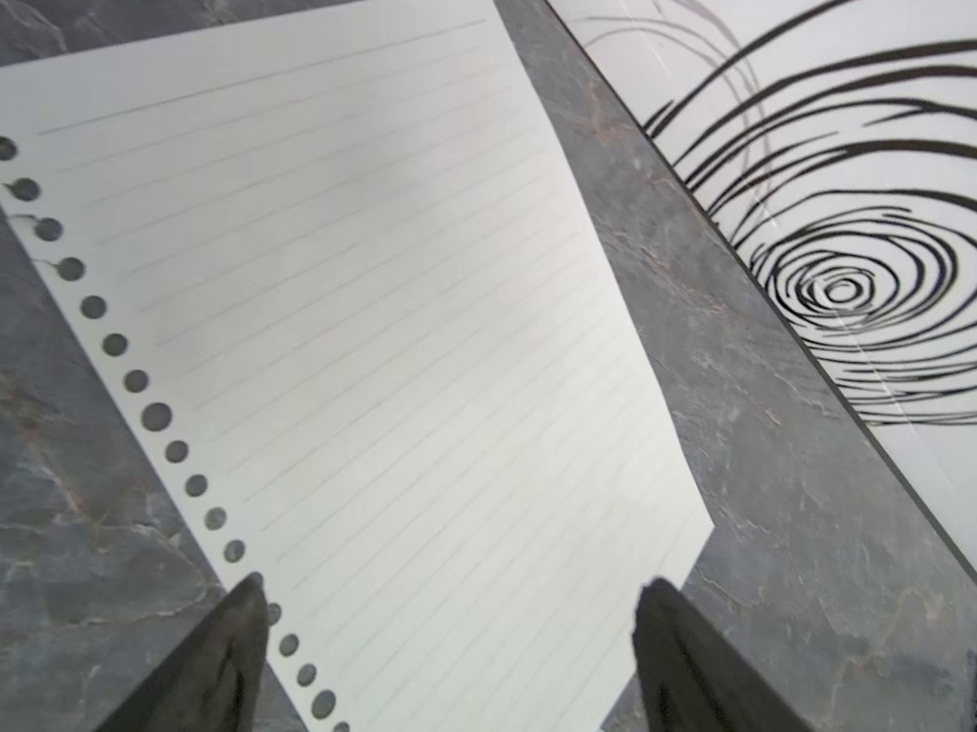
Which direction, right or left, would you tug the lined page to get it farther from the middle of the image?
Left.
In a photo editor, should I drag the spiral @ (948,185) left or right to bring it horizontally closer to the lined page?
Left.
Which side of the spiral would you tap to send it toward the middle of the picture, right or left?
Right.
